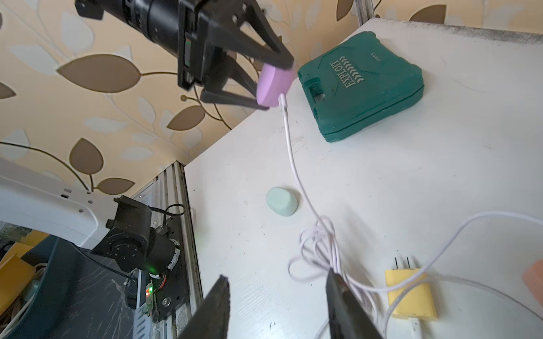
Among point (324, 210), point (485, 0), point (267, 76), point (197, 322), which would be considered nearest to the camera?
point (197, 322)

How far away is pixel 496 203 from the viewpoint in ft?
0.851

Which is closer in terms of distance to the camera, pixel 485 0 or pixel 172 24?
pixel 172 24

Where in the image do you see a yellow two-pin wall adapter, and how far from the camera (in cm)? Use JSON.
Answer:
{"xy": [412, 295], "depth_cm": 23.6}

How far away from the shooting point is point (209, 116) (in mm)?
668

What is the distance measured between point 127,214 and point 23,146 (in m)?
0.407

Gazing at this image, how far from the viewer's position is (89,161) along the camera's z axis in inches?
23.78

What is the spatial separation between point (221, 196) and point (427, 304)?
1.282ft

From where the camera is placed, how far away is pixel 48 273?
1.670ft

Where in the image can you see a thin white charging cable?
(292, 160)

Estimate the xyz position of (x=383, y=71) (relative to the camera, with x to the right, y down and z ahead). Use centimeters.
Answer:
(20.6, -16.8, 40.1)

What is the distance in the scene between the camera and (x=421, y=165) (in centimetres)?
32.7

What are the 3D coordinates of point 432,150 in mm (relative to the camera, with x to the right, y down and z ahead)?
(244, -28, 332)

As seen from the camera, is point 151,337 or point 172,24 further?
point 151,337

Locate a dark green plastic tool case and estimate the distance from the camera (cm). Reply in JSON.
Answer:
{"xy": [362, 84], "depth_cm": 41.1}

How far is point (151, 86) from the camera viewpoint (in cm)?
57.2

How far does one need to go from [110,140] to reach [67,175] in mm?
143

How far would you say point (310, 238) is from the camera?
34.3 cm

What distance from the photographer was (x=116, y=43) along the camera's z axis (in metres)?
0.503

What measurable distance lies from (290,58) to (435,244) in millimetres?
261
